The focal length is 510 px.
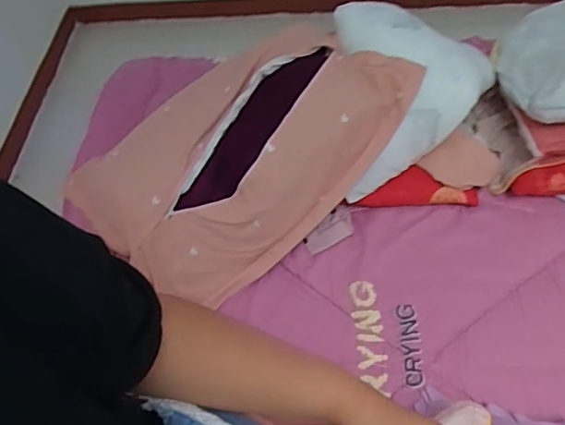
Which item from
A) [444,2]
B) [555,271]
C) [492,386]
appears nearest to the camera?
[492,386]

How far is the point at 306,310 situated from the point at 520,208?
1.523 feet

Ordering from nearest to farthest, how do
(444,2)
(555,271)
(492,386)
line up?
(492,386), (555,271), (444,2)

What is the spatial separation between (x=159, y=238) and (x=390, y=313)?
1.421 ft

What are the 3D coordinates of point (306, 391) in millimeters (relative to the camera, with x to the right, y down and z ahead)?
(20, 147, 423)

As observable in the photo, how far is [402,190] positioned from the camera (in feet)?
3.279

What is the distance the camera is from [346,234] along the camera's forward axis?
0.978 m

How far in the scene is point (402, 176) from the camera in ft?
3.246

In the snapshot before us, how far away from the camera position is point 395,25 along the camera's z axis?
98.4 cm

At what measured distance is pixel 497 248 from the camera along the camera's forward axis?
3.121 ft

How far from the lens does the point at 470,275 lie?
934 mm

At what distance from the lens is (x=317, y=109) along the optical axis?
0.897m

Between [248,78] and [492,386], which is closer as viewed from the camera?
[492,386]

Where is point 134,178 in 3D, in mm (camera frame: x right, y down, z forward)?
(-277, -63, 956)

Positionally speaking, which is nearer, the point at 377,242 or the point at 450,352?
the point at 450,352

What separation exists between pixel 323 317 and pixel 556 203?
516 millimetres

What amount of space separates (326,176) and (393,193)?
0.512 ft

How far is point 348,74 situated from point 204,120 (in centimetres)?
28.0

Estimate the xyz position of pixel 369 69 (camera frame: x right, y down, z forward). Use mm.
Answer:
(158, -259, 930)

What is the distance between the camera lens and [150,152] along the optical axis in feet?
3.165

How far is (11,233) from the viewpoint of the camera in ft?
1.030

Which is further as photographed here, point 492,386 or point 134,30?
point 134,30

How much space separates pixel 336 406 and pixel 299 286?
53.1 centimetres
